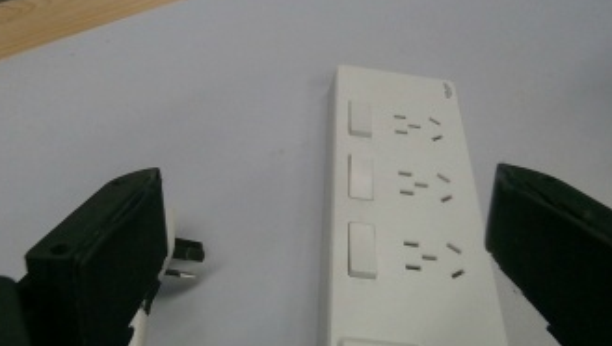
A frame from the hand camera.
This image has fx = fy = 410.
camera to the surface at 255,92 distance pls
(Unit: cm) 28.8 centimetres
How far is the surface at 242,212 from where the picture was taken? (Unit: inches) 9.3 inches
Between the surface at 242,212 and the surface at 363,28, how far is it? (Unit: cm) 20.4 centimetres
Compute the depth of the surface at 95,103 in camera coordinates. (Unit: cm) 26.2 centimetres
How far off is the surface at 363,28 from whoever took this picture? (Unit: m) 0.347 metres
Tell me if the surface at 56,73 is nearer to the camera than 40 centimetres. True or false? true
